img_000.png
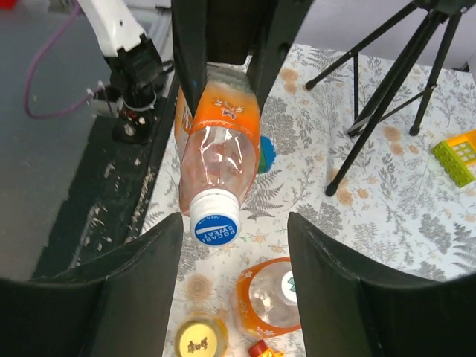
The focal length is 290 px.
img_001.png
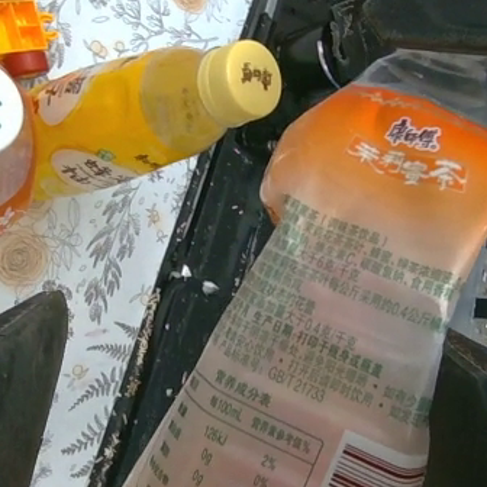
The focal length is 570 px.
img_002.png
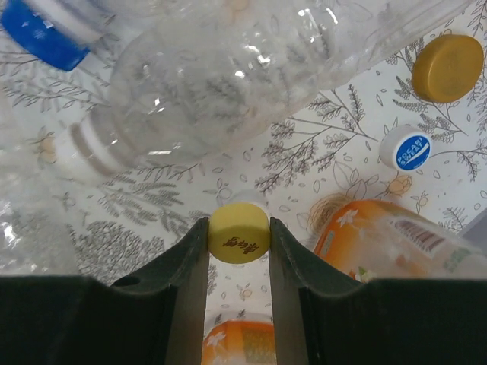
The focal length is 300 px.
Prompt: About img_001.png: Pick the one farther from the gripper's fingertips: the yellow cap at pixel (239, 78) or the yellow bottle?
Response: the yellow bottle

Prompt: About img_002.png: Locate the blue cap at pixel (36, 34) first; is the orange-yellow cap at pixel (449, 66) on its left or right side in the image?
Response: right

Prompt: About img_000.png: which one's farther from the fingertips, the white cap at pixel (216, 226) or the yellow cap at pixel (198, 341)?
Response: the yellow cap

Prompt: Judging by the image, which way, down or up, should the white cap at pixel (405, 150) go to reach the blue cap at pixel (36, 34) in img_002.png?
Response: up

